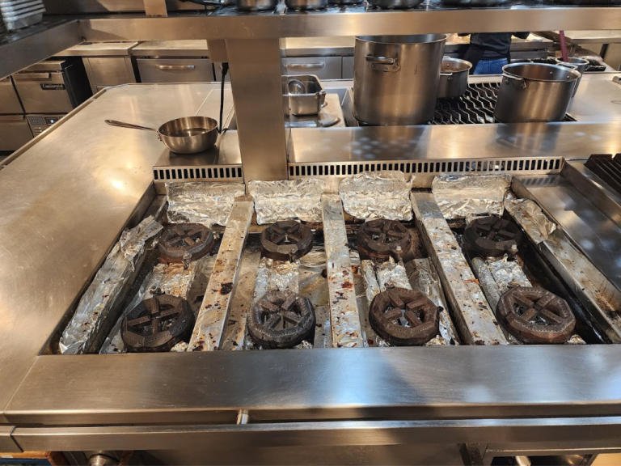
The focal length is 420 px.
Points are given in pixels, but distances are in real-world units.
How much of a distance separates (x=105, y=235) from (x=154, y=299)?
0.29 metres

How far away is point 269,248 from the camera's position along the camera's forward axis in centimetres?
114

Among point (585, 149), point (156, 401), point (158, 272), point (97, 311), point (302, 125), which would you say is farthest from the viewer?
point (302, 125)

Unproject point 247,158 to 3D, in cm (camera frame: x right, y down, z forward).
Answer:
(-20, -24, 133)

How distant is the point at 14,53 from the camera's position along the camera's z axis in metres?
0.78

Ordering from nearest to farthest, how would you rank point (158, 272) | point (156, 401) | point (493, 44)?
point (156, 401) → point (158, 272) → point (493, 44)

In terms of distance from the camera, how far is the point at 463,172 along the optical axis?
1.36m

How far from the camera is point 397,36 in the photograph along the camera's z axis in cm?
165

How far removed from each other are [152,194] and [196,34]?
57 centimetres

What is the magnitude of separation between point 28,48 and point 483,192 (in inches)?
48.6

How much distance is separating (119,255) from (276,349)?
51 centimetres

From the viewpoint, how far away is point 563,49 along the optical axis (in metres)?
2.10

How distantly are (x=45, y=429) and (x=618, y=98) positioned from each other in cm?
230

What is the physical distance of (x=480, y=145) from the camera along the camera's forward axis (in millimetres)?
1434

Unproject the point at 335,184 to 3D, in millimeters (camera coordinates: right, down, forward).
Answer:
(80, -156, 1361)

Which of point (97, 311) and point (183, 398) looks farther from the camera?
point (97, 311)

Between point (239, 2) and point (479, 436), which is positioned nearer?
point (479, 436)

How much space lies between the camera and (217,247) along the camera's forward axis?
4.12 ft

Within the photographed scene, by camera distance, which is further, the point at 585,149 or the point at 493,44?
the point at 493,44

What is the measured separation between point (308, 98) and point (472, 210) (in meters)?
0.79

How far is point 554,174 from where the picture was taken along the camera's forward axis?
137cm

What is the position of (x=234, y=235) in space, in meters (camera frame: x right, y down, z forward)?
(-0.21, 0.01, 1.17)

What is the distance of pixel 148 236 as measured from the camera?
1.17 meters
